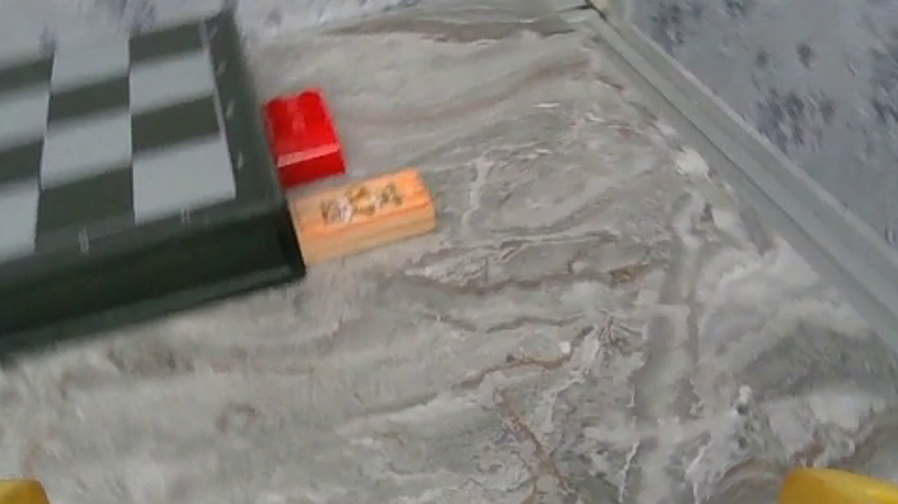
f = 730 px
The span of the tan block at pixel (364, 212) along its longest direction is 60 mm.
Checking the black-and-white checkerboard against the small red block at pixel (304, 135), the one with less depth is the black-and-white checkerboard.
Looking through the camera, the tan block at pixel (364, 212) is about 322 mm away.
